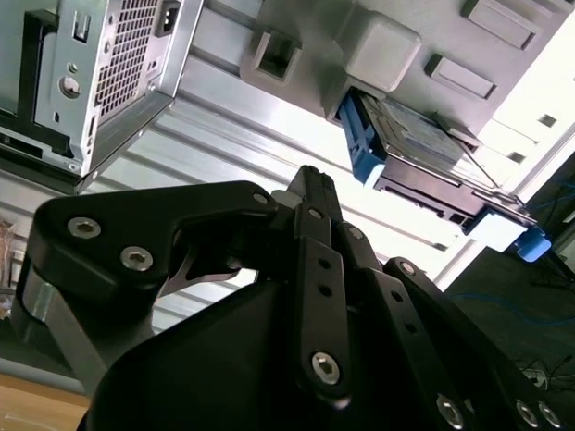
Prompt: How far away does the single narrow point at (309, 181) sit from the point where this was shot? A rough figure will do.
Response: roughly 15 cm

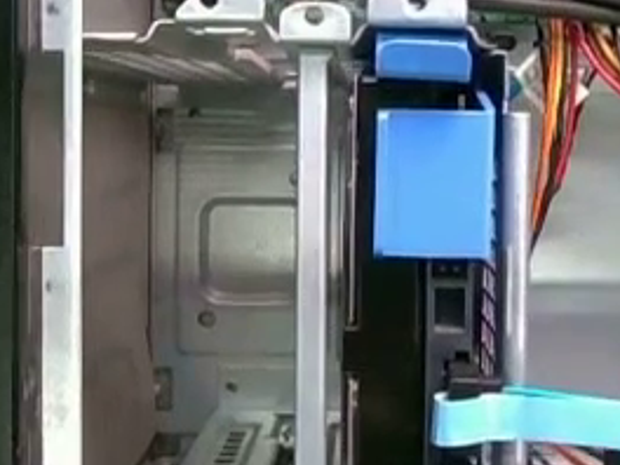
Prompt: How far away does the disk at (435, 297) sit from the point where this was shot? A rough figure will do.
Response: roughly 17 cm

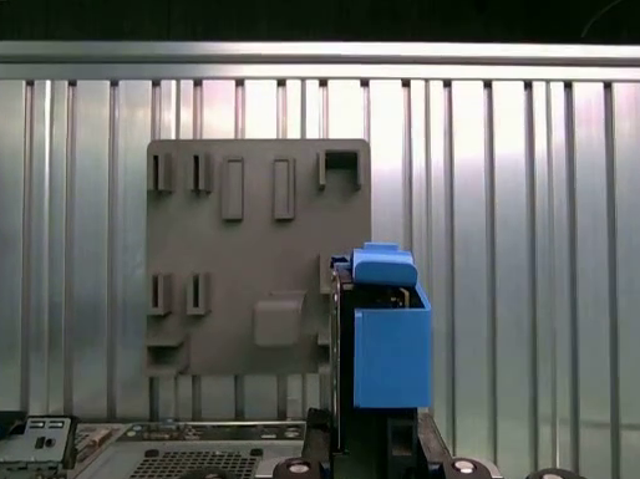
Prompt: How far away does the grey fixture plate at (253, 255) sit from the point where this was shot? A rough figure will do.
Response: roughly 46 cm

